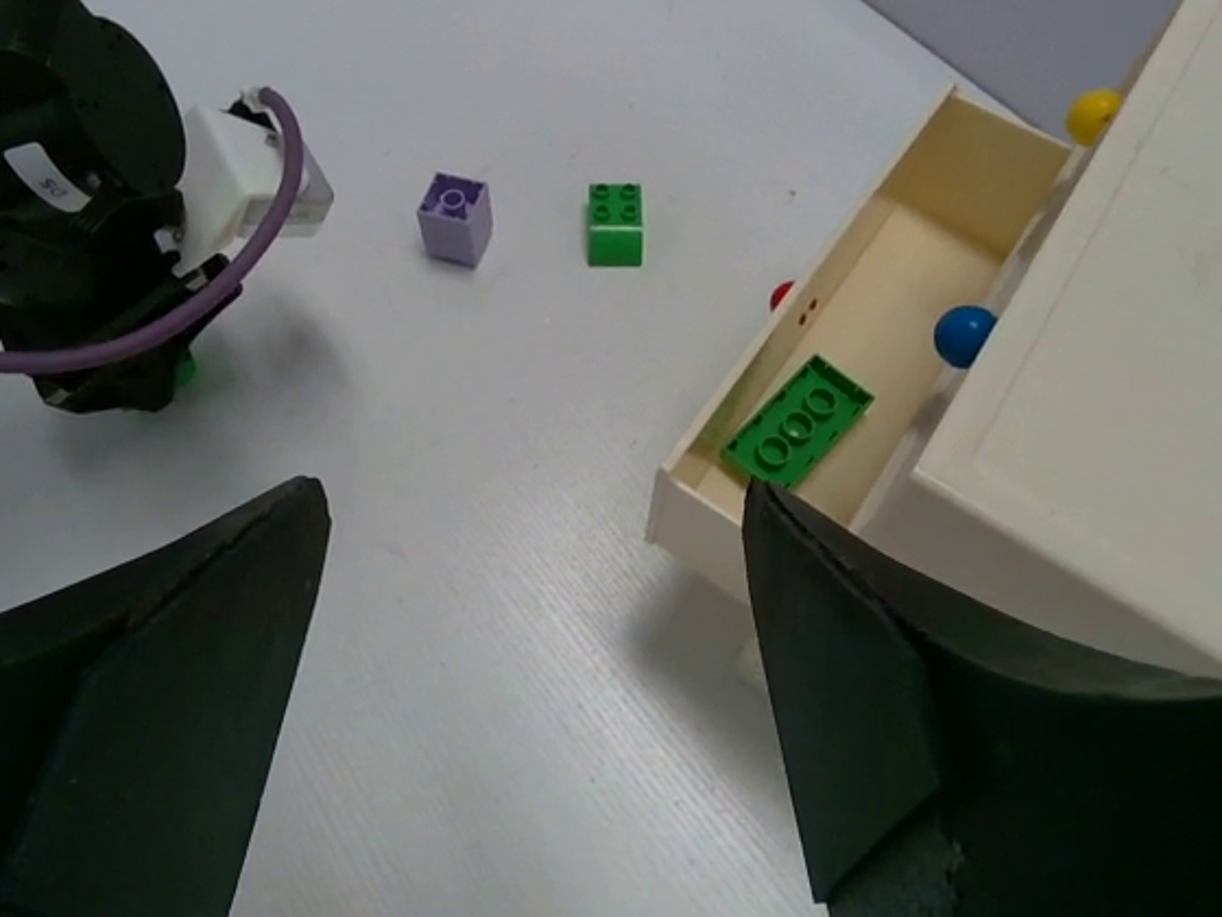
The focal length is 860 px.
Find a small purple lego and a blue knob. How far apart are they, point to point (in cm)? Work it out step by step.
Small purple lego: pixel (454, 212), depth ≈ 48.4 cm
Blue knob: pixel (959, 332), depth ≈ 24.8 cm
Difference in the image plane ≈ 19.9 cm
Depth difference = 48.4 − 24.8 = 23.6 cm
Total distance = √(difference in the image plane² + depth difference²) = √(19.9² + 23.6²) = 30.9 cm
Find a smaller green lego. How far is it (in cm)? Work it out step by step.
Pixel: (616, 206)
Opposite edges: (615, 184), (615, 265)
Apparent size = 265 − 184 = 81 px
Actual size ≈ 5.0 cm
Distance from the camera = focal length × actual size ÷ apparent size = 860 × 5.0 ÷ 81 = 53.1 cm
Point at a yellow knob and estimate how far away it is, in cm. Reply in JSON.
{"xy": [1085, 108], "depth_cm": 29.5}
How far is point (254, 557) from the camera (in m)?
0.116
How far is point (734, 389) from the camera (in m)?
0.298
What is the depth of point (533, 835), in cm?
37.0
